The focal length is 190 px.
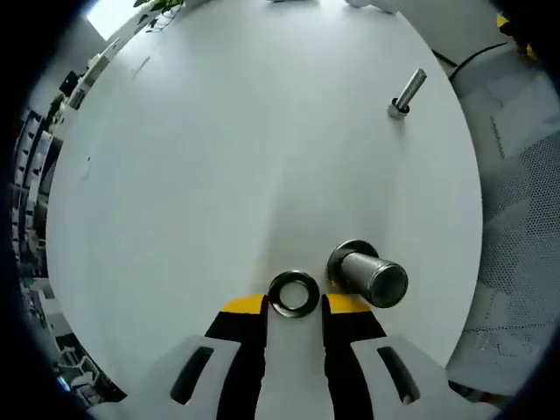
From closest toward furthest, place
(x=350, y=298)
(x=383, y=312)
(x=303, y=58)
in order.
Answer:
(x=350, y=298), (x=383, y=312), (x=303, y=58)

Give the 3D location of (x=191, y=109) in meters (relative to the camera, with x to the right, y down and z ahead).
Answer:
(-0.109, -0.111, 0.157)

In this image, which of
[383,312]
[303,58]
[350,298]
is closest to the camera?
[350,298]

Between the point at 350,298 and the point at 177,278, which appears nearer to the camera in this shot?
the point at 350,298

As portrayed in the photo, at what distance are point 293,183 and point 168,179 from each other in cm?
11.9

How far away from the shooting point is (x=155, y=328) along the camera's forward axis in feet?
0.42

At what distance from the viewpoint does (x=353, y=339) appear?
0.201ft

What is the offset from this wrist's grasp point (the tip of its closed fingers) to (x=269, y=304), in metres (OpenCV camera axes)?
(-0.014, 0.019, 0.002)

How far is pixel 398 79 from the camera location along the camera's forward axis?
0.491ft

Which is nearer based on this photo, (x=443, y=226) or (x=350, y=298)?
(x=350, y=298)

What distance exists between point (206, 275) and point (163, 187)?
9.3 centimetres

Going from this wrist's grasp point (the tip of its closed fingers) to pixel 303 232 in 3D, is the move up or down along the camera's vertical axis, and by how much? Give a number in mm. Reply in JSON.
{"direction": "up", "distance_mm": 36}

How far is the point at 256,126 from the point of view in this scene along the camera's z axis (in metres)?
0.15

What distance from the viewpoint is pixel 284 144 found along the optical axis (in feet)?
0.47

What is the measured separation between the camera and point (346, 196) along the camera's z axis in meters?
0.14

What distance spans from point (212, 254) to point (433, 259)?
188 millimetres

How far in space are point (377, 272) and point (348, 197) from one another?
8.0cm

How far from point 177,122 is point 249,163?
109 mm

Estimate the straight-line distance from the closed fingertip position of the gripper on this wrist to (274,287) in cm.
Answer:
1.1

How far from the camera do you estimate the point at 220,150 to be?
0.15 meters

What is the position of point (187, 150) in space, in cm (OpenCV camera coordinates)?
(-9.9, -5.9, 14.9)

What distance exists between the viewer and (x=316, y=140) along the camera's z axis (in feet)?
0.47

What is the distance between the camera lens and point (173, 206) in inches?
5.60

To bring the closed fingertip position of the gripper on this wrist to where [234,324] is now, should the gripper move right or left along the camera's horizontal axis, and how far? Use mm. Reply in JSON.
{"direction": "left", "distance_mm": 24}

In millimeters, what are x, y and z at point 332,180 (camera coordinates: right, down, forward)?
(31, -24, 137)

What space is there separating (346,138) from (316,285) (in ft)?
0.39

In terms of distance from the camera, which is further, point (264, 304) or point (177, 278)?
point (177, 278)
